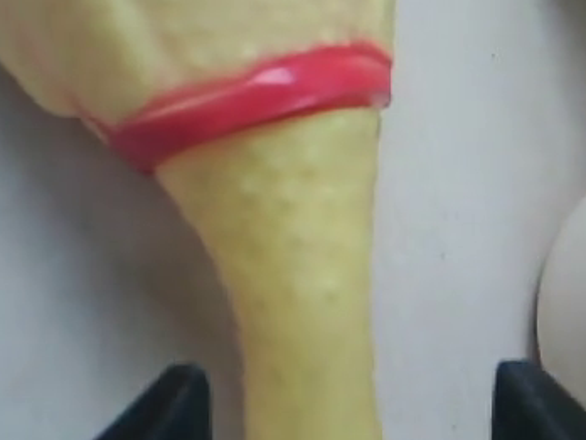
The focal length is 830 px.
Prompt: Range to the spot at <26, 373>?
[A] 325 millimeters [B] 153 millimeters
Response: B

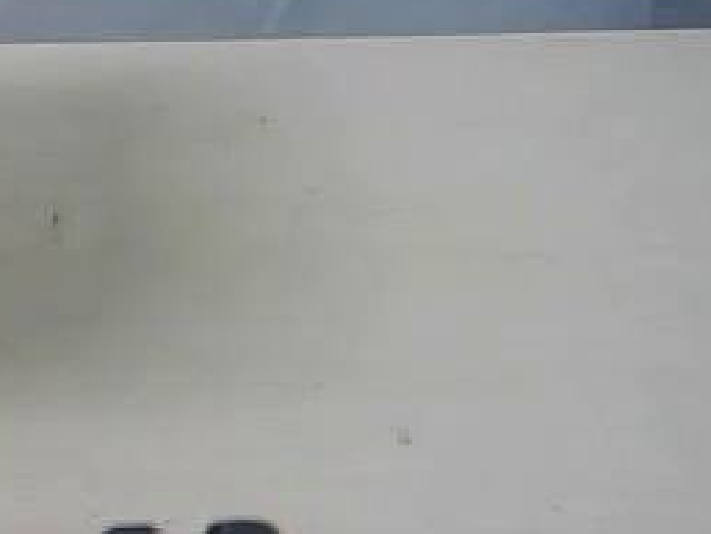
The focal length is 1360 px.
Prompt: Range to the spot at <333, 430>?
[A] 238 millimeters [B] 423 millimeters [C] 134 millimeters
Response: B

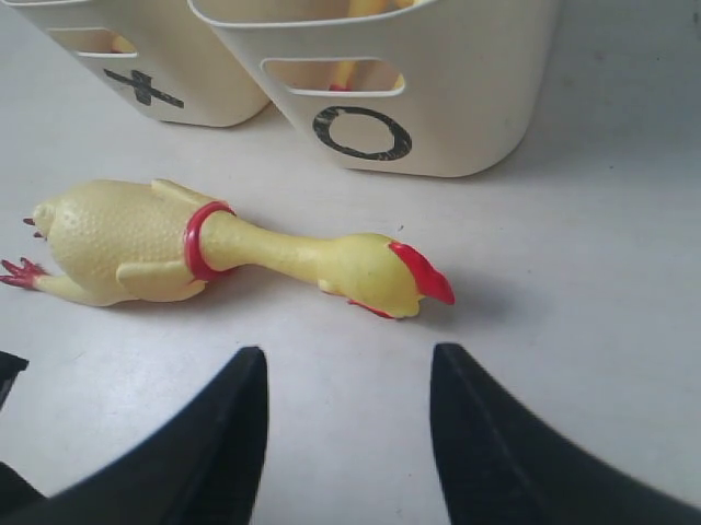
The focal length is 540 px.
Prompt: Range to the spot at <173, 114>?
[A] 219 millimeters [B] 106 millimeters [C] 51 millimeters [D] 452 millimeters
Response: D

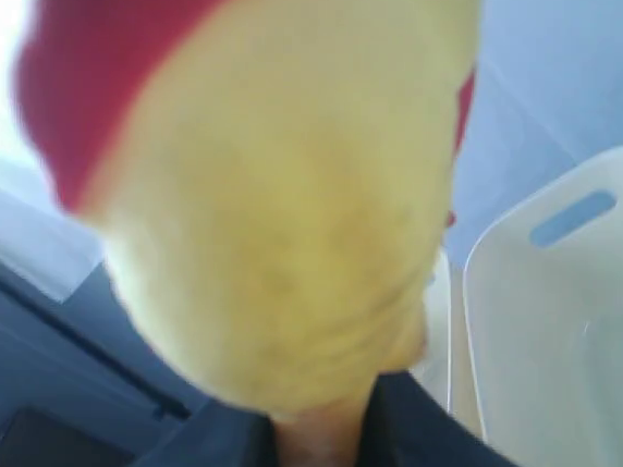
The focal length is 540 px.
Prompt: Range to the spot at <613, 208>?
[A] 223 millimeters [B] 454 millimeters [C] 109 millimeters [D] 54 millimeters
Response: B

